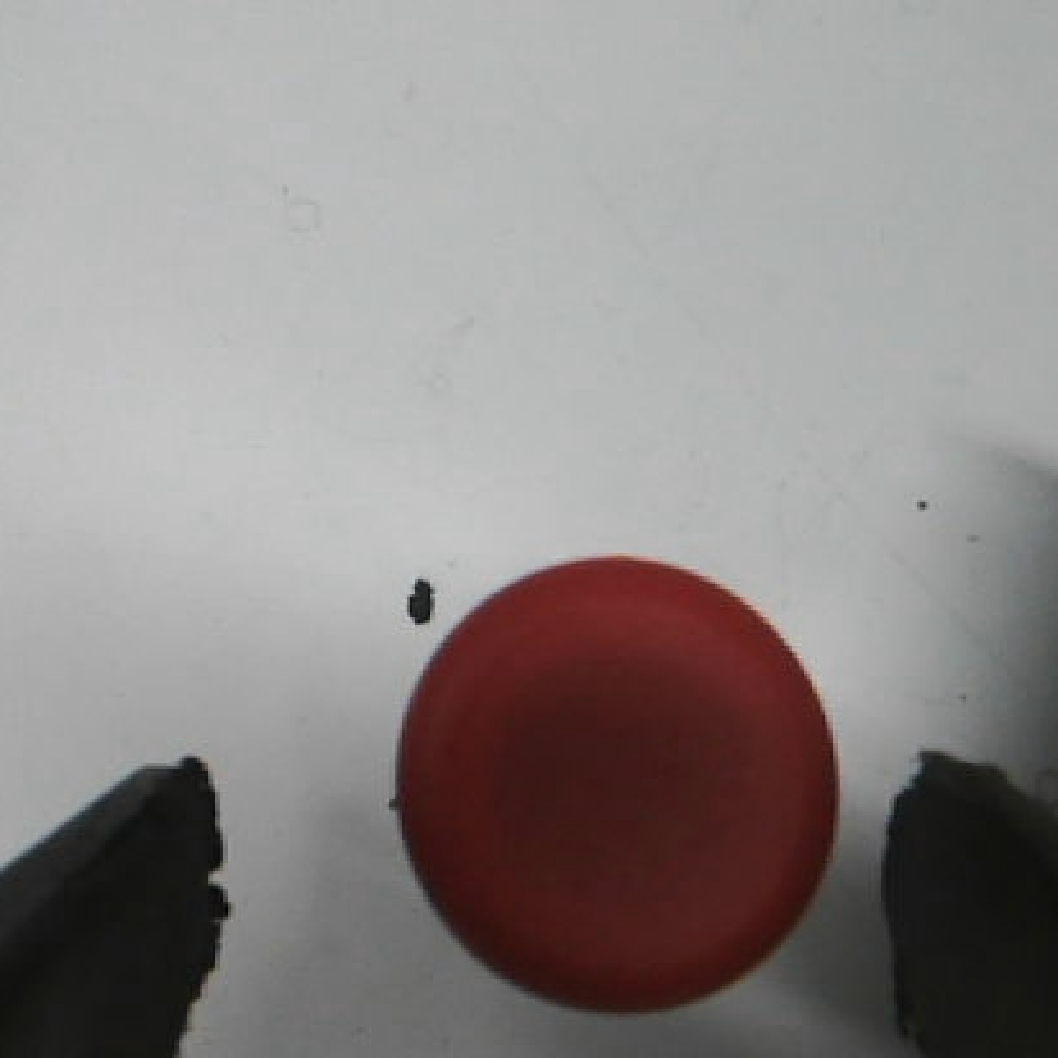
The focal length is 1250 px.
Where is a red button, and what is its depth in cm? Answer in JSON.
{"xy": [616, 762], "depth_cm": 10.6}
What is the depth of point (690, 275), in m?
0.195
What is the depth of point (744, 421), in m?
0.192
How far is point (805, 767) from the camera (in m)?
0.108
